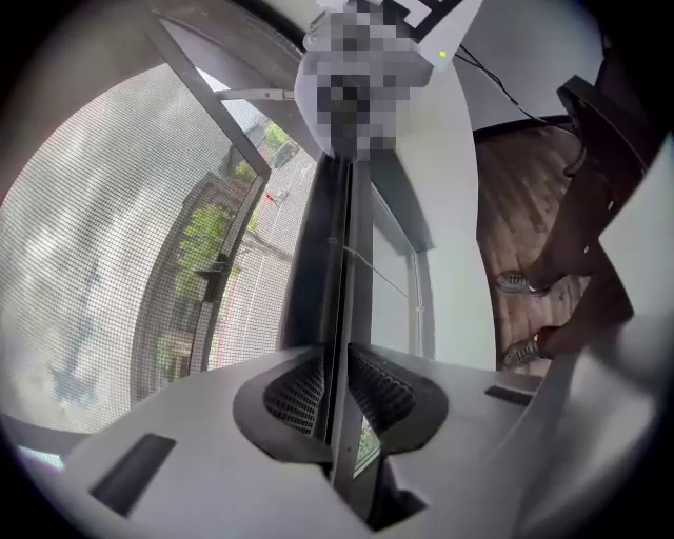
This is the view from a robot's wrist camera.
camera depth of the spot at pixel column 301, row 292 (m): 0.11
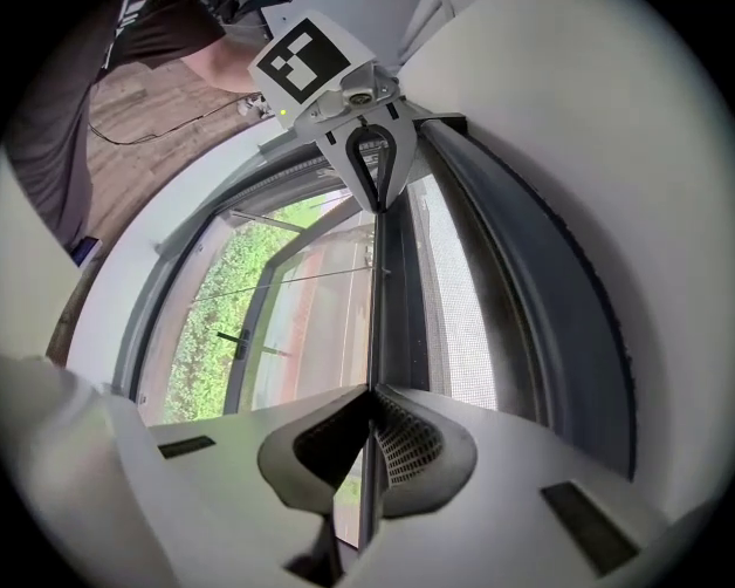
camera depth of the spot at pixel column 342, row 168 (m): 0.15
